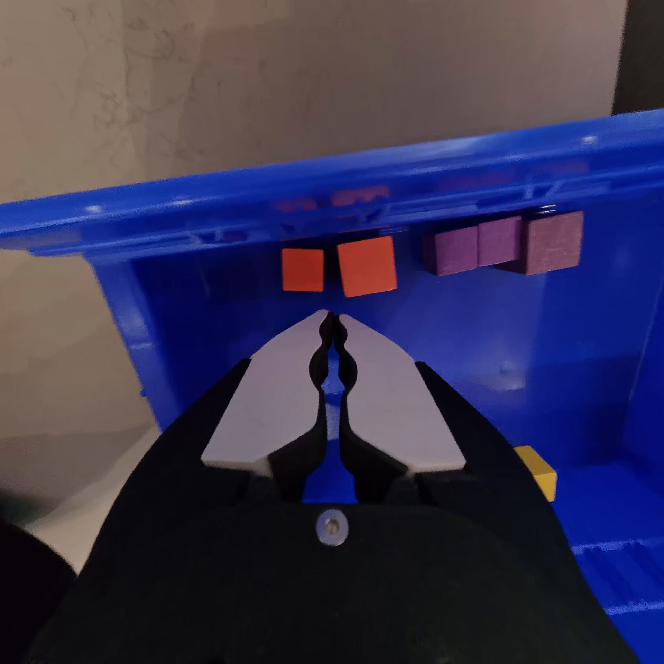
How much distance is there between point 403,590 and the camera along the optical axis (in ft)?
0.141

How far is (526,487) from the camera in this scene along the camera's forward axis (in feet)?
0.198

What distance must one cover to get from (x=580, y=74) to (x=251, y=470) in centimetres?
21.5

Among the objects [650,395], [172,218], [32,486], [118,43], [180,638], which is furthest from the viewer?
[32,486]

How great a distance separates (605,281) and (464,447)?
6.62 inches

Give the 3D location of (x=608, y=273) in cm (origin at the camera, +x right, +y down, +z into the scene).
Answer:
(16.0, -3.4, 16.1)

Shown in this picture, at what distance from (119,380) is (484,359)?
9.11 inches

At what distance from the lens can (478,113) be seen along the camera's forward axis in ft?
0.444

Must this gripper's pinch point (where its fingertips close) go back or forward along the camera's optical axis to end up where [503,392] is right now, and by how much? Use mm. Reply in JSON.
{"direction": "forward", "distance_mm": 41}

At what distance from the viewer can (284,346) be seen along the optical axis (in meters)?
0.102

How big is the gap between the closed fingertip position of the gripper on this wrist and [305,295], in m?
0.026

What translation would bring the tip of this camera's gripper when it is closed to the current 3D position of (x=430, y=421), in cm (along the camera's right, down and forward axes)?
(2.6, 3.1, -7.0)

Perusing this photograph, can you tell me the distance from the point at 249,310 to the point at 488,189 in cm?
12.9

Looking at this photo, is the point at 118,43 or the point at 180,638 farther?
the point at 118,43

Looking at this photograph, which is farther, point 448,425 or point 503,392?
point 503,392

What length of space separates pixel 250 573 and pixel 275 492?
15 mm

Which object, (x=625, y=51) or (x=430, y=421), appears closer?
(x=430, y=421)

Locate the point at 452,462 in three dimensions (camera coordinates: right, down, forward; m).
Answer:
(0.028, 0.031, 0.065)

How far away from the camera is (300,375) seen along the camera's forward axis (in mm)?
89

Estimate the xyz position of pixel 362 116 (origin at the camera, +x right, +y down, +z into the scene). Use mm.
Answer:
(15, -104, 134)

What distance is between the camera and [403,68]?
0.129 meters

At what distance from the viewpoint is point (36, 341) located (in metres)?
0.165

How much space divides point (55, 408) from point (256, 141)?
207 mm

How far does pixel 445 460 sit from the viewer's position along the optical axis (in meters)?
0.065

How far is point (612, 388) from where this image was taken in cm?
18.6

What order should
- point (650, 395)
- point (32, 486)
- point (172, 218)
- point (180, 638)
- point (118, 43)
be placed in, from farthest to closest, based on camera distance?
point (32, 486), point (650, 395), point (118, 43), point (172, 218), point (180, 638)

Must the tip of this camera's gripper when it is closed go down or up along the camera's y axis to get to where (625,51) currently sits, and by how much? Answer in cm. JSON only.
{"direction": "up", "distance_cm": 12.2}
